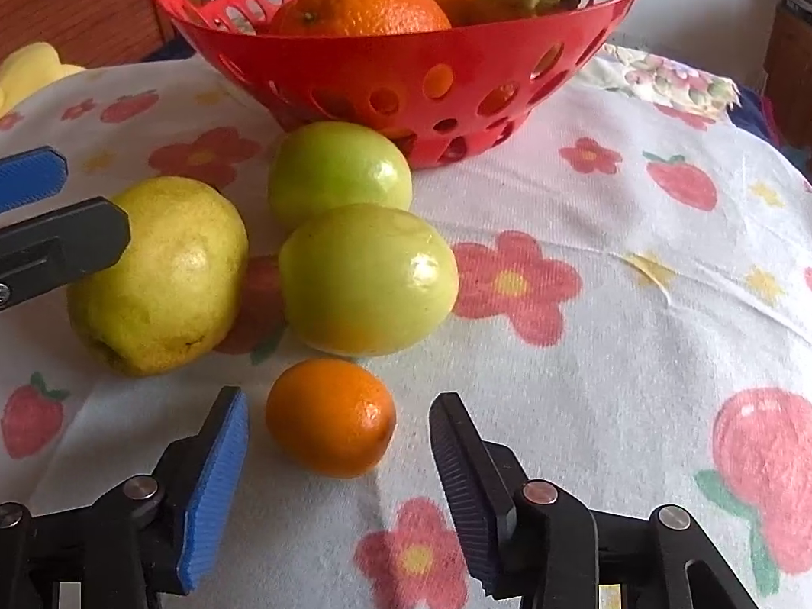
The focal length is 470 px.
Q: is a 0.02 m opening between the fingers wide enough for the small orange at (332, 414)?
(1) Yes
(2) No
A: 2
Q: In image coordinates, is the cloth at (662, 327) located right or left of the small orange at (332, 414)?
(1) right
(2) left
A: 1
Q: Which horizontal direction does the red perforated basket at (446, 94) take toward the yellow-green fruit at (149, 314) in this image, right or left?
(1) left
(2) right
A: 1
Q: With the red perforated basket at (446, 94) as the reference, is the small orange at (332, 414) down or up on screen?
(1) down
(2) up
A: 1
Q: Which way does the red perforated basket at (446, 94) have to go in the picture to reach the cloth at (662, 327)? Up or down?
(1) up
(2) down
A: 2
